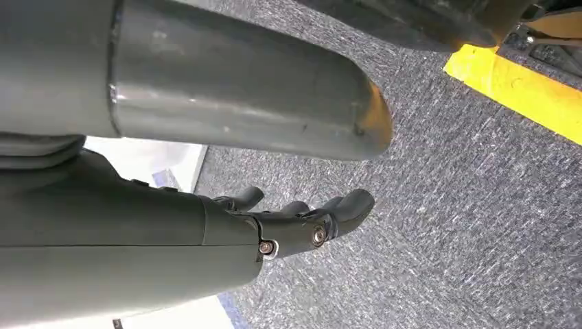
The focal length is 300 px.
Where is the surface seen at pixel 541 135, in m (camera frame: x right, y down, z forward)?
(0.377, -0.047, 0.444)

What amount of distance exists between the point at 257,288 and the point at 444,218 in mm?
701

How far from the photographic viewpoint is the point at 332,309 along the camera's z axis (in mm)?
785

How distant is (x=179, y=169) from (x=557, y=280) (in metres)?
1.361

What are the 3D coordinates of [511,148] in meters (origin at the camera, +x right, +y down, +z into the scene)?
(0.353, -0.029, 0.471)

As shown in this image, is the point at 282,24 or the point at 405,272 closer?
the point at 405,272

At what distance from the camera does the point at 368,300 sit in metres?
0.701

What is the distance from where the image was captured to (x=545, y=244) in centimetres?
45.1

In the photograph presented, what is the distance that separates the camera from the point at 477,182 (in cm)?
51.2

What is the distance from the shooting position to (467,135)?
0.517 m

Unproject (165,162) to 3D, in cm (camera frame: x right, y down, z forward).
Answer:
(-57.4, -2.1, 134.6)

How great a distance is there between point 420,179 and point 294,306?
22.10 inches

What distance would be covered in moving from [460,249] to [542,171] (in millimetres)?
187

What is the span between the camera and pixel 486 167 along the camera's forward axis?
500 mm

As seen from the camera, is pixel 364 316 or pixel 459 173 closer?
pixel 459 173

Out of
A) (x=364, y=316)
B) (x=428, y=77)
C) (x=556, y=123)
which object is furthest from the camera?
(x=364, y=316)

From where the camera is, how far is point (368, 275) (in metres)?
0.691

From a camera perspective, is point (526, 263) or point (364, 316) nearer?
point (526, 263)

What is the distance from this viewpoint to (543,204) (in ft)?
1.472

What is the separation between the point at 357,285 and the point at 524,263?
351mm

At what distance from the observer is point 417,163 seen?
0.588 m

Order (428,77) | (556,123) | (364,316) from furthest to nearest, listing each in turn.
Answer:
(364,316) > (428,77) > (556,123)

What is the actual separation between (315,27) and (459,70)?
39.8 centimetres
